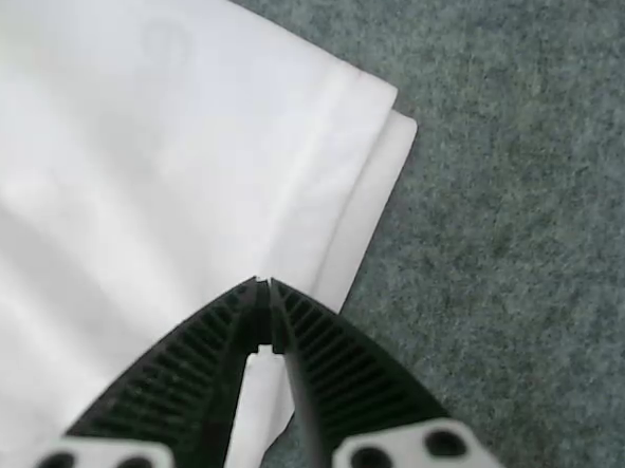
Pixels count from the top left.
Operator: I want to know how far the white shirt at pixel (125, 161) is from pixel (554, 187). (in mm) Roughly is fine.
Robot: Looks like 133 mm.
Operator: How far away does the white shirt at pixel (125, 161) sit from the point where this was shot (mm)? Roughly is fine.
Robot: Depth: 132 mm.
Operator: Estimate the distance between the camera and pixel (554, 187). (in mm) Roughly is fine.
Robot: Its depth is about 158 mm.
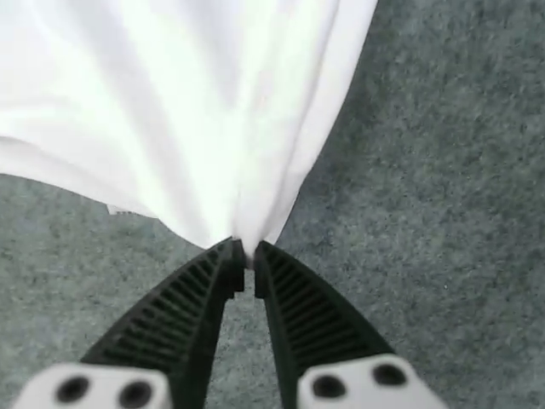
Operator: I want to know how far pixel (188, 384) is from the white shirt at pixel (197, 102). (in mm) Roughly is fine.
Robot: Looks like 86 mm.
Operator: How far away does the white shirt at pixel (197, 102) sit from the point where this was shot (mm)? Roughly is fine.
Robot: Depth: 129 mm.
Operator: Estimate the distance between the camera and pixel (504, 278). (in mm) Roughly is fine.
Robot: Its depth is about 153 mm.
